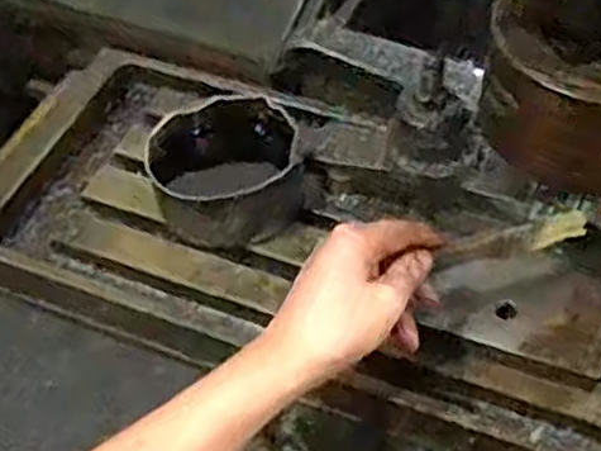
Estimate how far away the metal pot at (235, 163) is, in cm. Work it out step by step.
Edge pixels: (144, 174), (305, 174)
Real span ≈ 11.8 cm
Span in pixels = 305 − 144 = 161 px
Focal length ≈ 860 px
Distance = focal length × real span ÷ span in pixels = 860 × 11.8 ÷ 161 = 63.0 cm
